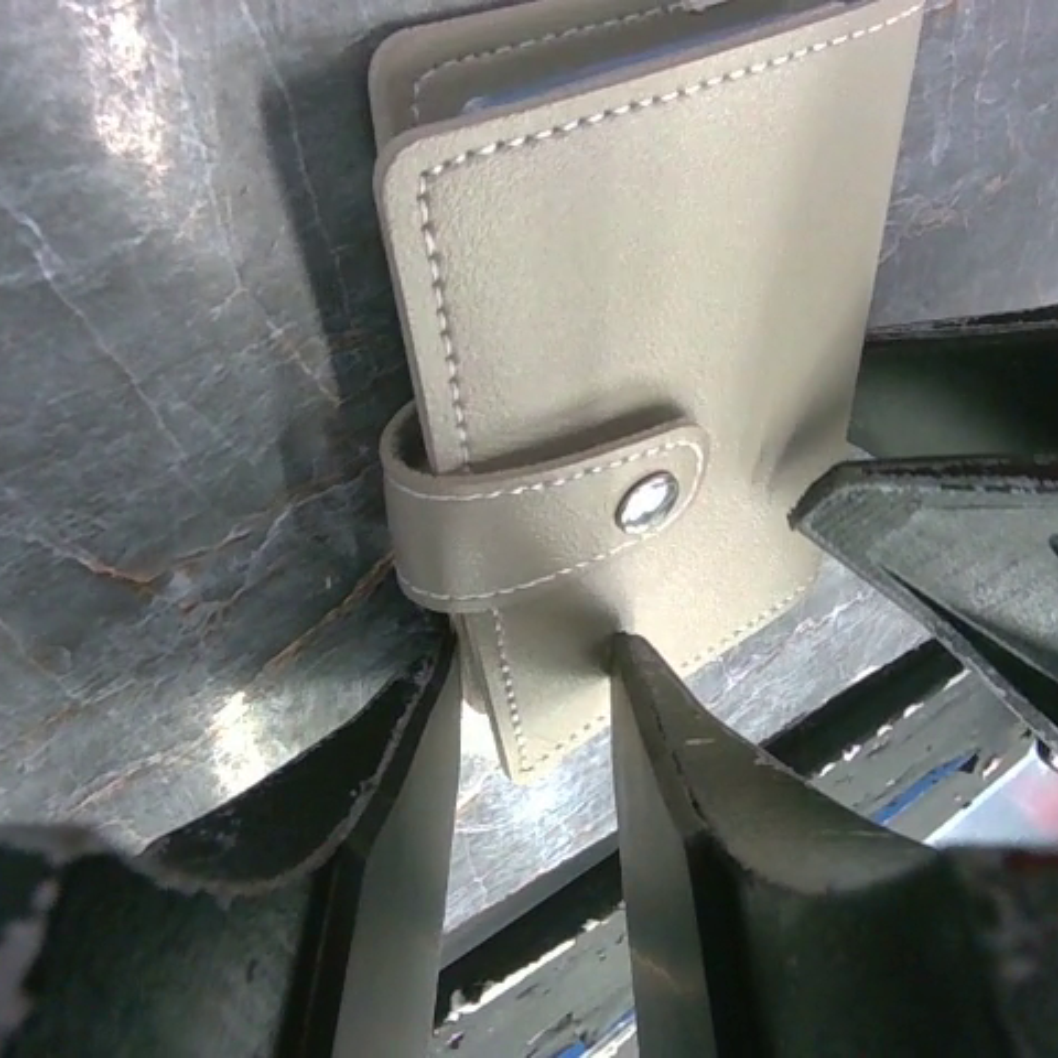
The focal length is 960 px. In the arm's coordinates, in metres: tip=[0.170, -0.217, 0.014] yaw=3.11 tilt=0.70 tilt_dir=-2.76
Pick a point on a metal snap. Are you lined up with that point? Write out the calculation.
Metal snap: pixel (644, 508)
Spot straight below the gripper: (533, 650)
Offset right in the picture ≈ 0.008 m
Offset up in the picture ≈ 0.030 m
Picture right, in the arm's axes = (cos(yaw), sin(yaw)) = (cos(3.11), sin(3.11)) = (-1.000, 0.032)
Picture up, in the arm's axes = (-sin(yaw), cos(yaw)) = (-0.032, -1.000)
Move = offset right · picture right + offset up · picture up = 0.008 · (-1.000, 0.032) + 0.030 · (-0.032, -1.000) = (-0.009, -0.030) m
New position = tip + move = (0.170, -0.217) + (-0.009, -0.030) = (0.161, -0.247) m
Length of the move = √((-0.009)² + (-0.030)²) = 0.031 m
Lined up (within 0.02 m)? 0.031 ≥ 0.02, so no
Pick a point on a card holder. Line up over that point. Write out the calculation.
Card holder: pixel (631, 208)
Spot straight below the gripper: (533, 650)
Offset right in the picture ≈ 0.004 m
Offset up in the picture ≈ 0.070 m
Picture right, in the arm's axes = (cos(yaw), sin(yaw)) = (cos(3.11), sin(3.11)) = (-1.000, 0.032)
Picture up, in the arm's axes = (-sin(yaw), cos(yaw)) = (-0.032, -1.000)
Move = offset right · picture right + offset up · picture up = 0.004 · (-1.000, 0.032) + 0.070 · (-0.032, -1.000) = (-0.006, -0.070) m
New position = tip + move = (0.170, -0.217) + (-0.006, -0.070) = (0.164, -0.287) m
Length of the move = √((-0.006)² + (-0.070)²) = 0.070 m
Already lined up (within 0.02 m)? 0.070 ≥ 0.02, so no
